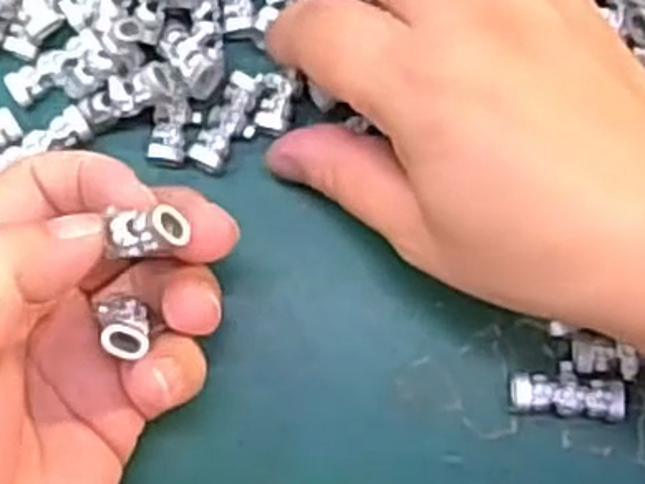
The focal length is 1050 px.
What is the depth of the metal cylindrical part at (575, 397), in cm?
28.7
